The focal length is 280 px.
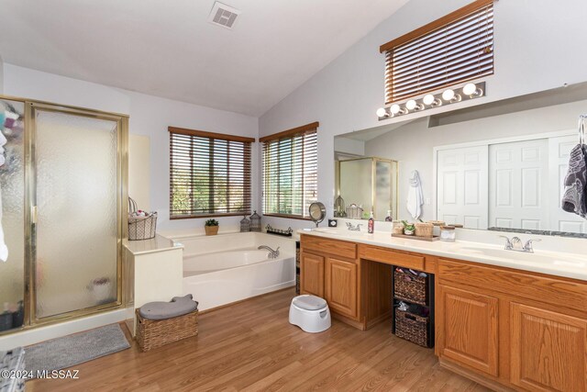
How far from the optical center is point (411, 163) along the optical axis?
2705mm

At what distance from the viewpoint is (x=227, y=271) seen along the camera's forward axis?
3213 mm

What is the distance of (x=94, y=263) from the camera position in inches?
106

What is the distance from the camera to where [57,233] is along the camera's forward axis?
252 cm

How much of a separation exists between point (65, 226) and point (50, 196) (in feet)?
0.93

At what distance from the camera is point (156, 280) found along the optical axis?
2539 mm

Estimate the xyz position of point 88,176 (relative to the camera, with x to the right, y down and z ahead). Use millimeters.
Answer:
(-1928, -181, 2658)

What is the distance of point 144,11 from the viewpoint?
240cm

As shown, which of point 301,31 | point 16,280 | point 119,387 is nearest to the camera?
point 119,387

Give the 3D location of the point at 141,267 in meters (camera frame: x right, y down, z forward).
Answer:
(-1.32, 0.62, 2.46)

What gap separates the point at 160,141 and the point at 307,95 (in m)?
2.11

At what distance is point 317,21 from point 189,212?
9.78 ft

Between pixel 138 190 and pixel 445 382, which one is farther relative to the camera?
pixel 138 190

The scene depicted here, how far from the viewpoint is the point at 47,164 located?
2473 mm

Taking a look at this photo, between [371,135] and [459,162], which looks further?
[371,135]

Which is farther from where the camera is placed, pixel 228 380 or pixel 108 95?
pixel 108 95

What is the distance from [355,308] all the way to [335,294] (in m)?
0.25

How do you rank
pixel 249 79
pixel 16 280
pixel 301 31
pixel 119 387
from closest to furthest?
pixel 119 387, pixel 16 280, pixel 301 31, pixel 249 79

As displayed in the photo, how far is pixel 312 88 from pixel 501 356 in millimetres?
3397

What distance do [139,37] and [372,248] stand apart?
9.56ft

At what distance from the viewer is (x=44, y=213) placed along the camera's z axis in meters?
2.47

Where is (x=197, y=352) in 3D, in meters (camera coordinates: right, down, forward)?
(-0.77, 1.25, 2.27)

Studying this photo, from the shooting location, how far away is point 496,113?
88.0 inches
